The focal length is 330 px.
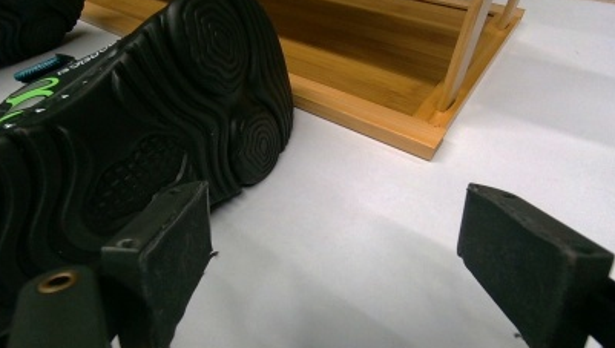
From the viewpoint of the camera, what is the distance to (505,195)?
3.42 inches

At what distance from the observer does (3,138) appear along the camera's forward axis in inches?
3.40

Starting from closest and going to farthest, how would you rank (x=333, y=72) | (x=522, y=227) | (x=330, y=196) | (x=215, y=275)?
(x=522, y=227), (x=215, y=275), (x=330, y=196), (x=333, y=72)

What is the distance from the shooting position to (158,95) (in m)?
0.118

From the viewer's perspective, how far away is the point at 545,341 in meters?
0.068

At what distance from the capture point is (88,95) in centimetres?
10.1

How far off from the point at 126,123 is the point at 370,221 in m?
0.110

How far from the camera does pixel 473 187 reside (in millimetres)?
92

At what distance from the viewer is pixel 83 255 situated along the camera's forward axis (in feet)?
0.355

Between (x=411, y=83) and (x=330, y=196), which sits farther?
(x=411, y=83)

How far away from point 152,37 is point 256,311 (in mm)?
108

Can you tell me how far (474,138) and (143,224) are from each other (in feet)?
0.614

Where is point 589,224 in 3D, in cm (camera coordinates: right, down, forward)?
(13.1, 2.4, 15.6)

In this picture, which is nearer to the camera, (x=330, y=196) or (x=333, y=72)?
(x=330, y=196)

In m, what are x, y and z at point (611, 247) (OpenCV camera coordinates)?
(0.133, 0.032, 0.147)

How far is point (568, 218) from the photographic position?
15.9 centimetres

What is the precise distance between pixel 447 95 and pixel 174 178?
0.155 meters

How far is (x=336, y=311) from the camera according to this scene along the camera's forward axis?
13.0 cm

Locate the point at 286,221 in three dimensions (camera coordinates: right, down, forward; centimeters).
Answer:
(-1.0, 2.3, 15.9)

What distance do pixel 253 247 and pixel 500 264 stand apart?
0.327 feet

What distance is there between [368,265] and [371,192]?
0.135 feet

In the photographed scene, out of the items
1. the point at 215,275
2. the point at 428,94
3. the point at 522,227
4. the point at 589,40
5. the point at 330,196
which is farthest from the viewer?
the point at 589,40

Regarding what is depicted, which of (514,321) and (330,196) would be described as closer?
(514,321)
